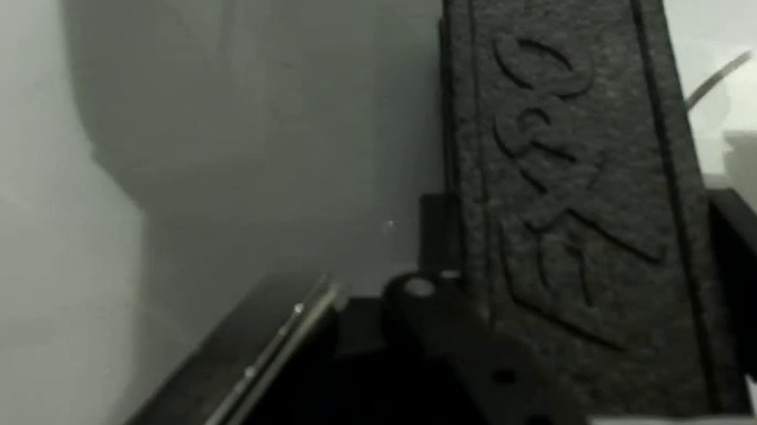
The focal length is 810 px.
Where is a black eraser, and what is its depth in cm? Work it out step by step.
Pixel: (566, 148)
Edge pixels: (456, 211), (696, 162)
Span in the image = √((696 - 456)² + (211 - 162)²) = 245 px
True span ≈ 4.8 cm
Distance = focal length · true span / span in the image = 810 · 4.8 / 245 = 15.9 cm
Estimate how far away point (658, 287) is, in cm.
14.7
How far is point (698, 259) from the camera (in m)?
0.148
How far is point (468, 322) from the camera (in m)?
0.111
